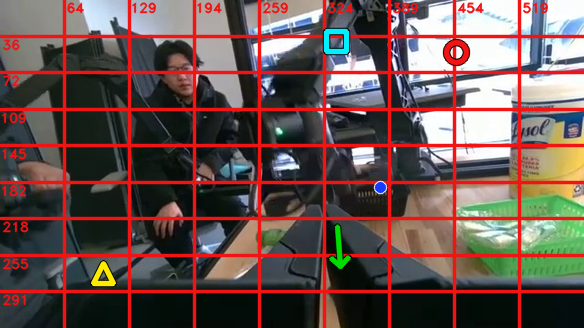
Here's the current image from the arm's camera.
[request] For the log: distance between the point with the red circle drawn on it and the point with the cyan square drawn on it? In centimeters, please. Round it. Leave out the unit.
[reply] 328
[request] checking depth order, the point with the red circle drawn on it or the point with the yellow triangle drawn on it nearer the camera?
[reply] point with the yellow triangle drawn on it
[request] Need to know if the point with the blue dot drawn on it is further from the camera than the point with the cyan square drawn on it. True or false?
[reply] True
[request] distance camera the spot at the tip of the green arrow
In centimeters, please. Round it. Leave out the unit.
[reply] 8
